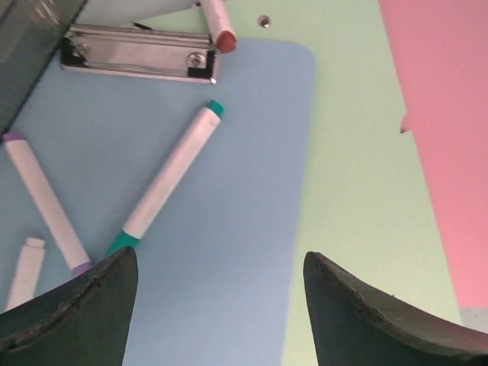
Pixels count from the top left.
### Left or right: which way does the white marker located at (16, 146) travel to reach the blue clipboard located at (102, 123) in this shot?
right

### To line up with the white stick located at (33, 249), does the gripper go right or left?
left

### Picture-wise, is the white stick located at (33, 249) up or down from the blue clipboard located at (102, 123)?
down

